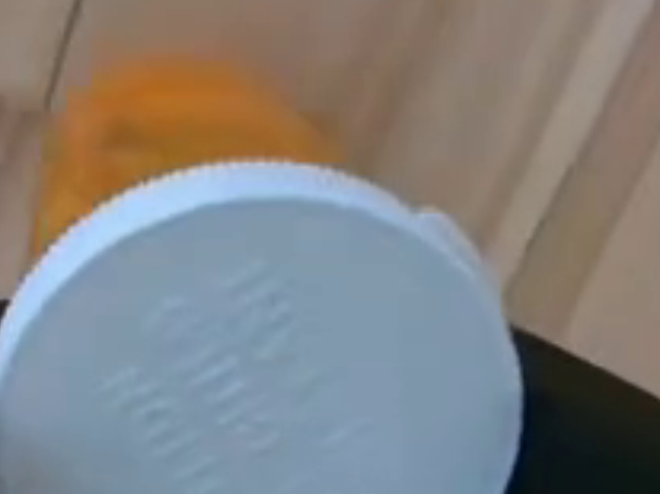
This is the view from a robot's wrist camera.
Which object lies further away from the lens, the surface at (639, 125) or the surface at (604, 486)? -> The surface at (639, 125) is the farther one.
does the camera sit more than 0.04 metres from the pill bottle near (253, 409)
(yes/no) -> Yes
Let me know the depth of the surface at (208, 74). -> Approximately 0.151 metres.
Guess how far the surface at (11, 419) is from the lens. -> The surface at (11, 419) sits about 0.083 metres away.
Estimate the true distance between the surface at (416, 336) and the surface at (639, 125). -> Somewhere around 0.101 metres.
Camera distance of the surface at (317, 470)? -> It's roughly 0.089 metres from the lens.
What's the length of the vector from the surface at (317, 470) to the pill bottle near (253, 409)? -> The distance is about 0.008 metres.
How far from the camera would you say the surface at (569, 412) is? -> Its depth is about 0.087 metres.
